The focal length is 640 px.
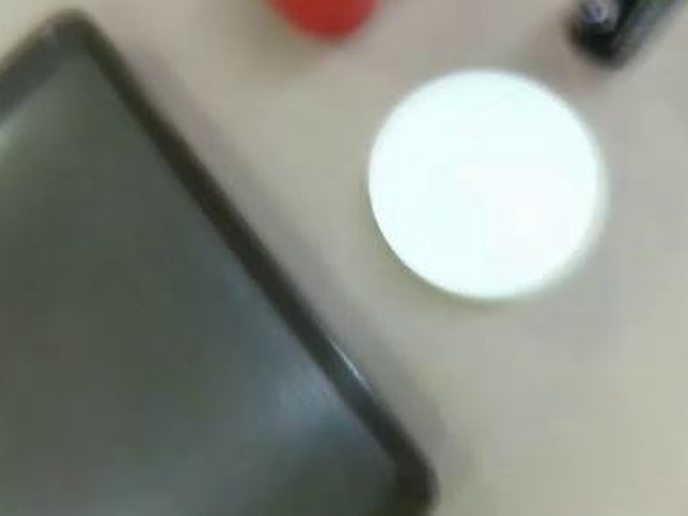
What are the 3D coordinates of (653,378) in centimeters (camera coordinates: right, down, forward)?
(17.6, 6.6, 33.2)

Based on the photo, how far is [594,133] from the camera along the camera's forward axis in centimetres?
35.2

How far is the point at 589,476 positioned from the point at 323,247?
0.652 ft

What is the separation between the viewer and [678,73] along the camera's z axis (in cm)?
35.1

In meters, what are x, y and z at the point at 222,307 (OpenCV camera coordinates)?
(-0.068, 0.027, 0.356)

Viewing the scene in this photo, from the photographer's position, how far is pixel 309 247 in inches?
14.13

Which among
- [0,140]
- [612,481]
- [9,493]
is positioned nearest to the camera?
[612,481]

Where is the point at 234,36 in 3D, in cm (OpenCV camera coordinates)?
(-6.7, -13.8, 38.0)

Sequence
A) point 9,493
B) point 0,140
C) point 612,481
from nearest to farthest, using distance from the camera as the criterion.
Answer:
point 612,481
point 9,493
point 0,140

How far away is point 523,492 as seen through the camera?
332 millimetres

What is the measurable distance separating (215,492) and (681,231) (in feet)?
1.016

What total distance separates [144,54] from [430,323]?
24.4cm

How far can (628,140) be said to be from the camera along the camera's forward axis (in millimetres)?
349

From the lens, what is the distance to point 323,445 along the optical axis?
34.3 cm

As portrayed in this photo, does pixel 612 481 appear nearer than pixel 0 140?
Yes

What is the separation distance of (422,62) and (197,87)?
0.445 feet

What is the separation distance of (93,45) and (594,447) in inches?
15.29

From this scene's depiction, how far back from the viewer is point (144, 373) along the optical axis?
35.6cm

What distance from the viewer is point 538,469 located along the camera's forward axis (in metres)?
0.333

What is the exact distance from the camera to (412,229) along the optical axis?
306mm

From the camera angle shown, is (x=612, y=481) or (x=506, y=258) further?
(x=612, y=481)

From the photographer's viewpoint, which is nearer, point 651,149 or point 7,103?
point 651,149

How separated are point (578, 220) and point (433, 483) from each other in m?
0.150
